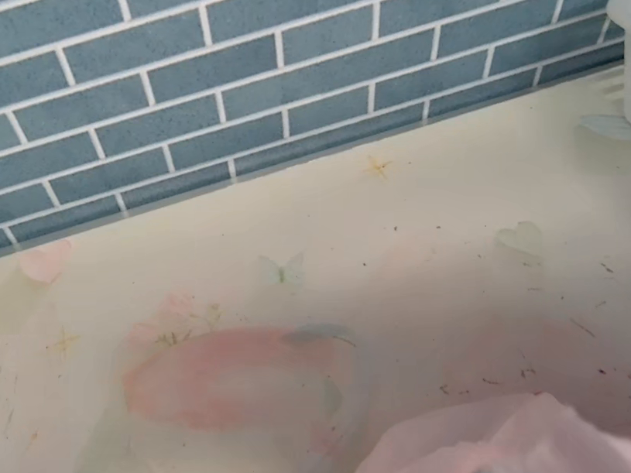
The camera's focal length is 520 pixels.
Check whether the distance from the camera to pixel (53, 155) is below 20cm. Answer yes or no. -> no
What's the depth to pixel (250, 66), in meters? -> Close to 0.473m.
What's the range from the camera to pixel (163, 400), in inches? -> It's 15.5in away.
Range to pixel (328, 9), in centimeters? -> 46.3cm or so.
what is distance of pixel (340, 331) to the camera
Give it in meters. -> Somewhere near 0.427m.
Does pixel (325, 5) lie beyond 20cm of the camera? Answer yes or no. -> yes
